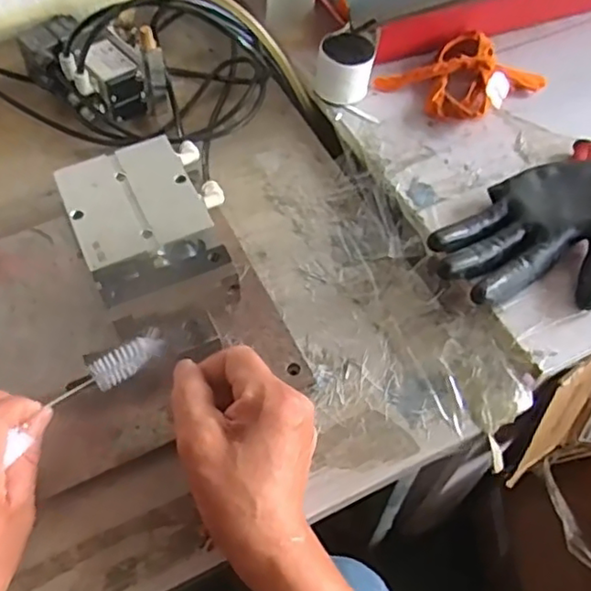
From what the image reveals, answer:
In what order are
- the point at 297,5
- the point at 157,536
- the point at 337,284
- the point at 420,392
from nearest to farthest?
the point at 157,536 → the point at 420,392 → the point at 337,284 → the point at 297,5

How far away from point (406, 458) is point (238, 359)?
13.5 cm

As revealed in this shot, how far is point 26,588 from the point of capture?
37.8 cm

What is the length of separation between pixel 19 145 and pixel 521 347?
1.597 ft

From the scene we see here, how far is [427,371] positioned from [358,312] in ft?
0.237

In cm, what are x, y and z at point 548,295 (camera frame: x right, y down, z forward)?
(19.0, 0.0, 46.6)

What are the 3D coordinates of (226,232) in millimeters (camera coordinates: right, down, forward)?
(-56, -51, 505)

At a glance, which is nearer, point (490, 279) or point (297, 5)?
point (490, 279)

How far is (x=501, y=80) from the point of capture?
0.578 meters

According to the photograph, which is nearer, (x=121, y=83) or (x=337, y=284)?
(x=337, y=284)

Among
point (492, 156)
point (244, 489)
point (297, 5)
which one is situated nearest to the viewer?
point (244, 489)

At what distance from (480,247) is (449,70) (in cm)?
21.1

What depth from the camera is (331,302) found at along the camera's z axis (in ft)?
1.608

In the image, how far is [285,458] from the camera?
0.350 meters

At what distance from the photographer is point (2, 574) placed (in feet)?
1.145

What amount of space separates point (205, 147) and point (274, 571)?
0.376 meters

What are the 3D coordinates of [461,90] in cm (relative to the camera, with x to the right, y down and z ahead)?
(15.6, -19.3, 58.4)

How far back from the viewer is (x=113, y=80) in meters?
0.550

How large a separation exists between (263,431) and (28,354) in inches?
8.31

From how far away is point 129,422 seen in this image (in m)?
0.422

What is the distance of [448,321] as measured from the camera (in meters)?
0.465

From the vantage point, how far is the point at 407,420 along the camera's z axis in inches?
17.05
